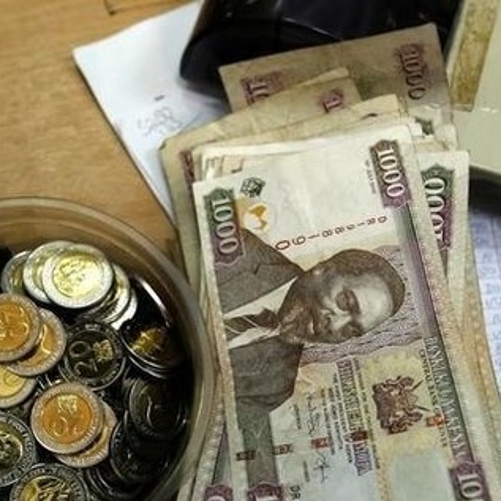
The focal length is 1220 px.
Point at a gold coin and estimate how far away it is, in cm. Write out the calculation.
Location: (67, 418)
Opposite edges: (33, 435), (100, 399)
Apparent span = sqrt((100 - 33)**2 + (435 - 399)**2) = 76 px
True span ~ 2.4 cm
Depth = focal length * true span / apparent span = 1220 * 2.4 / 76 = 38.5 cm
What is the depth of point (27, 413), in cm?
39.2
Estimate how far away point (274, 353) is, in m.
0.396
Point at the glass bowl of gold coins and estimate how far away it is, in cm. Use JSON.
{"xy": [29, 381], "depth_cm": 39.1}
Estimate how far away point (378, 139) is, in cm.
41.1
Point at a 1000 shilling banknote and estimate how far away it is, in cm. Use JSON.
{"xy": [345, 375], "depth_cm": 39.2}
